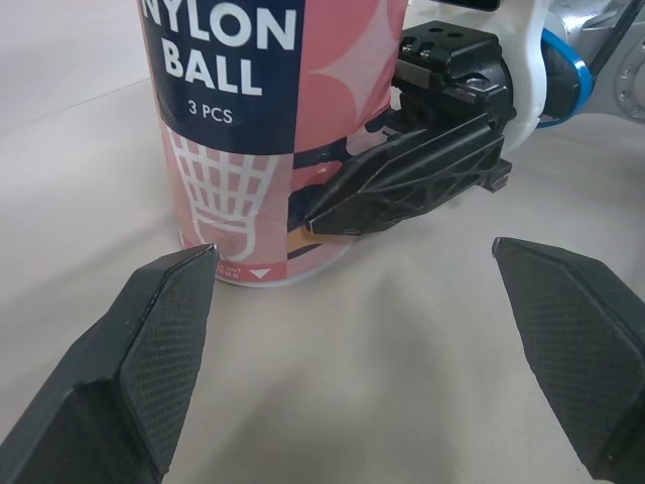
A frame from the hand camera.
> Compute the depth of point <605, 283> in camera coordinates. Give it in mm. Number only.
68
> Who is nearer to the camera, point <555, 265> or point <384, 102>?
point <555, 265>
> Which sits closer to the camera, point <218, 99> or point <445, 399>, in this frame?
point <218, 99>
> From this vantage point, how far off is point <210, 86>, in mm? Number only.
94
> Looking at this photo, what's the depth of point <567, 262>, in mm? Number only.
75
